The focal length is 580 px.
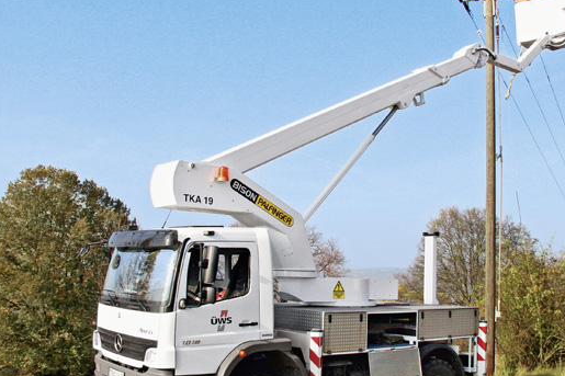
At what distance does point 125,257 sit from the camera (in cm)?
771

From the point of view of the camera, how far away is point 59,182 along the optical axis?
3036 centimetres

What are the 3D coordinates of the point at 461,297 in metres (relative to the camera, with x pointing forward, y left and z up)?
(35.04, -11.09, -6.81)

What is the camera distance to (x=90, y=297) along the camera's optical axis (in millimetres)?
29020

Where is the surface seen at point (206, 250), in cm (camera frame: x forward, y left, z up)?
(684, 89, -74)

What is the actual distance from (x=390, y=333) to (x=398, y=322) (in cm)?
22

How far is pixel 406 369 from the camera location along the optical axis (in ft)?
27.1

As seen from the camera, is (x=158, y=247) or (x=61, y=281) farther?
(x=61, y=281)

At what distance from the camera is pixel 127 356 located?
23.4ft

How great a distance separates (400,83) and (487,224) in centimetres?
504

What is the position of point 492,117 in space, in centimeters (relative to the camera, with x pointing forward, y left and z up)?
(1311, -485, 162)

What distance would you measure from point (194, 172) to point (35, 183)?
989 inches

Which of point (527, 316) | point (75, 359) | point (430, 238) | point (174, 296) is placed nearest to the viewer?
point (174, 296)

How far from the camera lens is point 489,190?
509 inches

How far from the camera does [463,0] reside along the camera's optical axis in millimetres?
13782

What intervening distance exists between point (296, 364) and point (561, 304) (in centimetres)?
904

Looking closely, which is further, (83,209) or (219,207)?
(83,209)

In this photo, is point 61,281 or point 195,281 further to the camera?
point 61,281

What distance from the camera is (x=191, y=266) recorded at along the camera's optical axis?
6945 mm

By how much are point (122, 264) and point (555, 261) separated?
10942 millimetres

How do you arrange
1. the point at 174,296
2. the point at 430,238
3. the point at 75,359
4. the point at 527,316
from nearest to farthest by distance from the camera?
the point at 174,296 < the point at 430,238 < the point at 527,316 < the point at 75,359

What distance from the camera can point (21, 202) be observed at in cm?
2892

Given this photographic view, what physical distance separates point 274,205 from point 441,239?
29982 mm
